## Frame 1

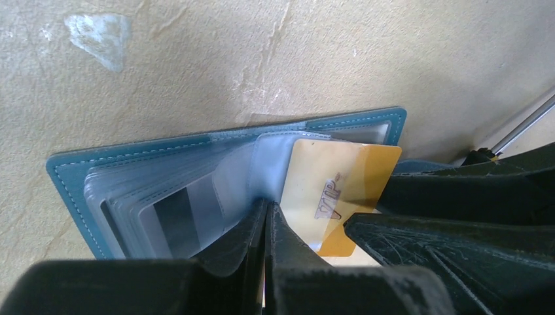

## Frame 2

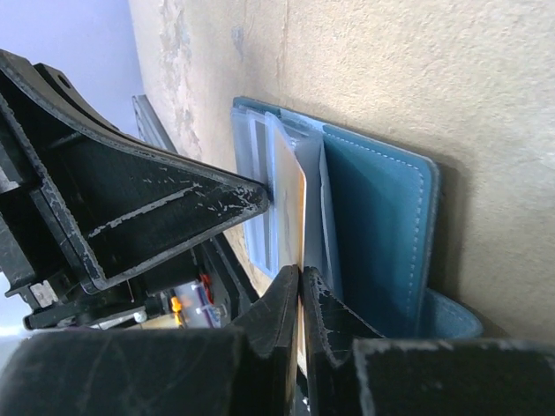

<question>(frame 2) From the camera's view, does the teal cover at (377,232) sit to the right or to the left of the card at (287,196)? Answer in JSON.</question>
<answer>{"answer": "right"}</answer>
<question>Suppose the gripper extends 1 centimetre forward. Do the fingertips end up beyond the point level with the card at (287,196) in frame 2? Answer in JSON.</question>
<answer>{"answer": false}</answer>
